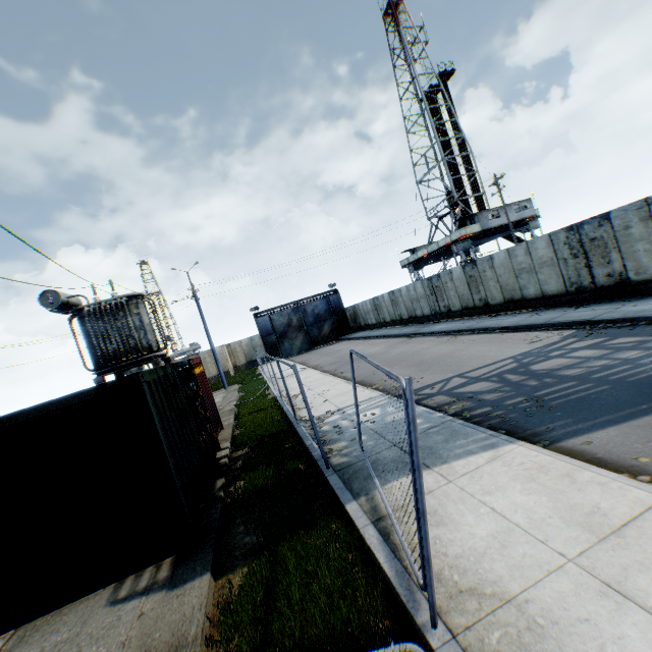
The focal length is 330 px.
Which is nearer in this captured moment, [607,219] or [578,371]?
[578,371]

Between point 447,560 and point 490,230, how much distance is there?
3475 cm

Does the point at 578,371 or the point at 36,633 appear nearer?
the point at 36,633

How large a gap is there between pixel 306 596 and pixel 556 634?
2404 millimetres

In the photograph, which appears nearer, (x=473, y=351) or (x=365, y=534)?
(x=365, y=534)

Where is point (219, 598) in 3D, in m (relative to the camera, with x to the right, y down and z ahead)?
(-1.40, 3.59, 4.30)

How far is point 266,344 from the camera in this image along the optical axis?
3909cm

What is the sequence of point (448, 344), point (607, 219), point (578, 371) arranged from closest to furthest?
1. point (578, 371)
2. point (607, 219)
3. point (448, 344)

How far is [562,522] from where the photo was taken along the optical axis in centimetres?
353

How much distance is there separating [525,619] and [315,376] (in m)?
15.6

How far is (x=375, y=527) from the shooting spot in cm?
441

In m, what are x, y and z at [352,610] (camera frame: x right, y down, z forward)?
(0.28, 2.98, 3.41)

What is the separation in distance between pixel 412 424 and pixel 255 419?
10.7 m

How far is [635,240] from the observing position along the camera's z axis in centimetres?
1187

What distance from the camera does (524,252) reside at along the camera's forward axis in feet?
53.3

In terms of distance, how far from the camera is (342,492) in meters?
5.52

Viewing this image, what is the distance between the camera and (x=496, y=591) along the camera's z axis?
3016 millimetres

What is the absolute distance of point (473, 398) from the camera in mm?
8234

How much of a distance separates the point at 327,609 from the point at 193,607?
1.87 metres

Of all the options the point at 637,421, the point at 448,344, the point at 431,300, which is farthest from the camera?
the point at 431,300

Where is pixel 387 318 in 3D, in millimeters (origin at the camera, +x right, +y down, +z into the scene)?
(6263, -776, 33125)

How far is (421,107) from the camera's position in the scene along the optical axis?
135ft

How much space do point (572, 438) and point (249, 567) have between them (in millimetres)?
5329
